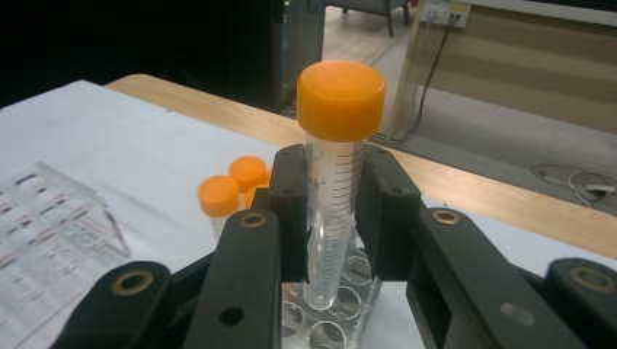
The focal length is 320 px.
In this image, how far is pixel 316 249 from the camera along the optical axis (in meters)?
0.098

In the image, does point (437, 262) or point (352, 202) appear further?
point (352, 202)

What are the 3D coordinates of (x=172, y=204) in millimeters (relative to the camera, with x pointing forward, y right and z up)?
(328, -141, -31)

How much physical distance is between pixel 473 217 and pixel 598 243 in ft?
0.455

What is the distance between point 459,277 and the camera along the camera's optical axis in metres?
0.054

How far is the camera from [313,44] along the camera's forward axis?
1.865 meters

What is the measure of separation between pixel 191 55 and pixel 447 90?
1152 millimetres

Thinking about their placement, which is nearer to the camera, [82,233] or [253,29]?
[82,233]

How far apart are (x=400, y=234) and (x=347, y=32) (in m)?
3.379

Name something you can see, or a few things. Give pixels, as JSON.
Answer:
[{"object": "orange-capped clear plastic tube", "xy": [335, 181]}]

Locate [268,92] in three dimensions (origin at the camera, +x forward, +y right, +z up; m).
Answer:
(1.571, -0.197, 0.407)

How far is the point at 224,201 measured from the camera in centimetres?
15.5

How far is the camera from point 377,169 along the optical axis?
84 millimetres

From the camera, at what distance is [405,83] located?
4.839 ft

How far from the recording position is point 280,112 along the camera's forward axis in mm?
1732

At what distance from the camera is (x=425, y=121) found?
6.222ft

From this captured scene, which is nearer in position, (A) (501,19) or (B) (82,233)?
(B) (82,233)

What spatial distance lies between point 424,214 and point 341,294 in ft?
0.399
